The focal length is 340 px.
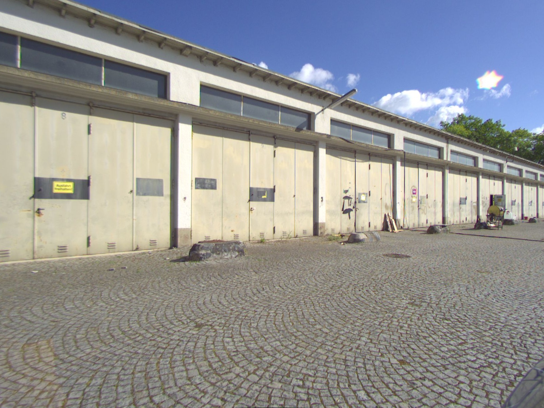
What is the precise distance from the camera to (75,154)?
26.4 feet

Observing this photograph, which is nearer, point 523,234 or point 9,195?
point 9,195

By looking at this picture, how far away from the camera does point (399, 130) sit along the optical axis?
17.4 m

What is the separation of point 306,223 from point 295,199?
3.64 ft

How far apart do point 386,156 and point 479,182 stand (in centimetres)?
1287

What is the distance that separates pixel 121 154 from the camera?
872 centimetres

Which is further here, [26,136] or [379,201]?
[379,201]

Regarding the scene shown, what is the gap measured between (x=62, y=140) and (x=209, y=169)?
3954 millimetres

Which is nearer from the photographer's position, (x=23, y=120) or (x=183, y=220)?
(x=23, y=120)

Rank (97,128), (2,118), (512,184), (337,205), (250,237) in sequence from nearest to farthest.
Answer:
(2,118) < (97,128) < (250,237) < (337,205) < (512,184)

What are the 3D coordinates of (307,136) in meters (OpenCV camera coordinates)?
(1.38, -2.52, 13.02)

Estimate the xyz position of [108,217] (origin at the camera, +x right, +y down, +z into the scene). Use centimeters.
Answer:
(-414, 32, 856)

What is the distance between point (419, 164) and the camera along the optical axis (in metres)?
19.1

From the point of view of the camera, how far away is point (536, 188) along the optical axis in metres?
36.1

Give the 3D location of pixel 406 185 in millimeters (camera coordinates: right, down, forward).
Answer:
(7310, -970, 18296)

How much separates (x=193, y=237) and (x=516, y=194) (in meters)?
32.7

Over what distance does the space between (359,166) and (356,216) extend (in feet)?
7.20

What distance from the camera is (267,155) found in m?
11.9

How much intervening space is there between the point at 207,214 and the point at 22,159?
4.77m

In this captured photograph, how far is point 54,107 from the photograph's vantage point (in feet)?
25.4

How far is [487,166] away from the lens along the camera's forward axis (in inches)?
985

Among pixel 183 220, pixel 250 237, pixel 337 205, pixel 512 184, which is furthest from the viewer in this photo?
pixel 512 184

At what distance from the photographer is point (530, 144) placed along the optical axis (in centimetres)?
4692
